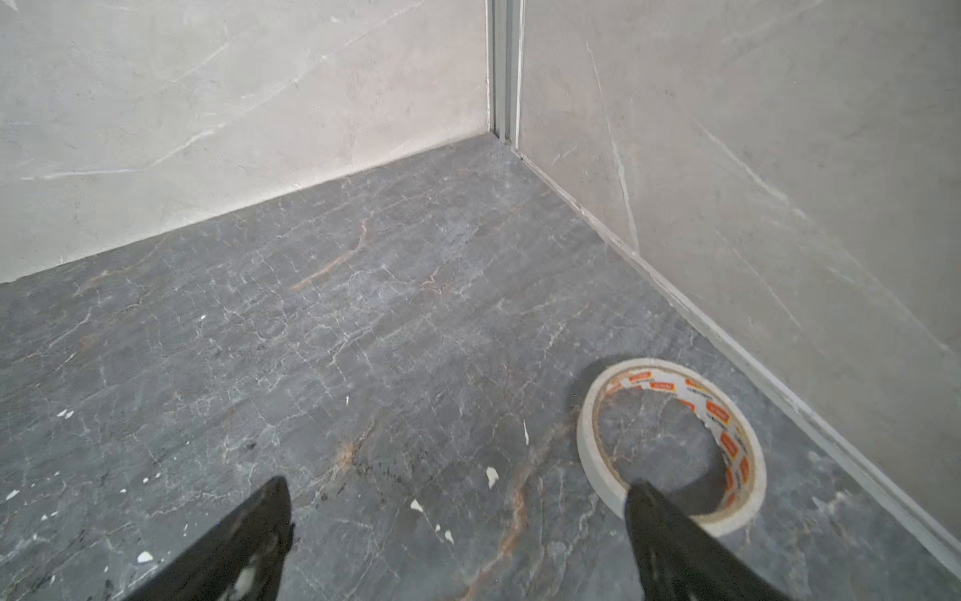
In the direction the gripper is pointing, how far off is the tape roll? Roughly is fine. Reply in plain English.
Estimated 4 in.
